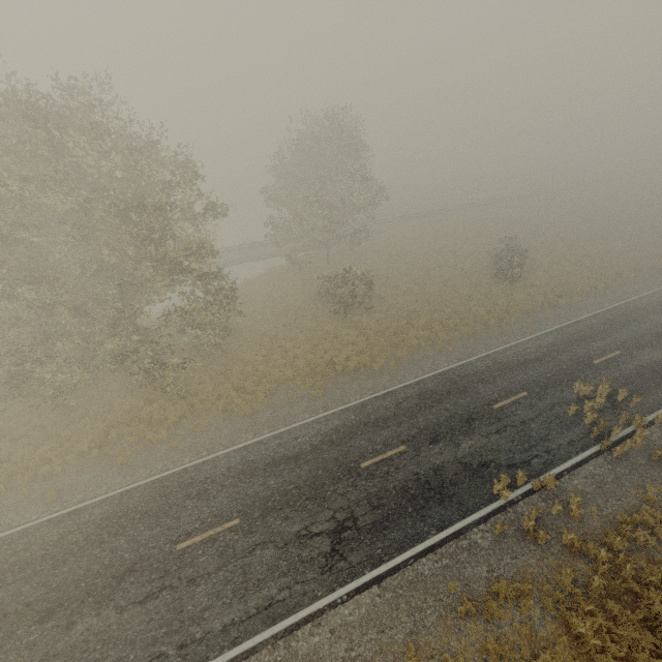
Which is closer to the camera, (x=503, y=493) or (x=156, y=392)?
(x=503, y=493)

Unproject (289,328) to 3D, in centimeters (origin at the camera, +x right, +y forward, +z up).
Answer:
(-305, 2411, 19)

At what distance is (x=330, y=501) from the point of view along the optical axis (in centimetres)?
1286

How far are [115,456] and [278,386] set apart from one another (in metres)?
8.45

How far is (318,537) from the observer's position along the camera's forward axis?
38.7 feet

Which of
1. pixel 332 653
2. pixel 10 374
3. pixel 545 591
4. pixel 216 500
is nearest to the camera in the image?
pixel 332 653

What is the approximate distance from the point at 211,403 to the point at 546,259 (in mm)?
32578

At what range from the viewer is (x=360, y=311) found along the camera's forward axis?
25891 millimetres

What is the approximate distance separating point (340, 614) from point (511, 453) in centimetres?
910

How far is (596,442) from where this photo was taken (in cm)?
1437

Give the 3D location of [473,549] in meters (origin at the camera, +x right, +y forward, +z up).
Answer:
(4.86, 11.31, -7.48)

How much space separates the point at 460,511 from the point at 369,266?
83.3ft

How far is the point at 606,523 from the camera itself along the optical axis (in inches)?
461

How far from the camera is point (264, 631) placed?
9.73m

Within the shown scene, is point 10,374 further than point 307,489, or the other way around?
point 10,374

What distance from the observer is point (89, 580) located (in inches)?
437

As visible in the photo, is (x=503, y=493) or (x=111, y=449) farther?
(x=111, y=449)

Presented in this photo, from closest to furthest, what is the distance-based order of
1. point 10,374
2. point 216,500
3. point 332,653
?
point 332,653 → point 216,500 → point 10,374

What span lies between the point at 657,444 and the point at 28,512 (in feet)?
87.6

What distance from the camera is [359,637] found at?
9.59 metres

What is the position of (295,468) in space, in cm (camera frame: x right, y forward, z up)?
(-153, 1423, -589)
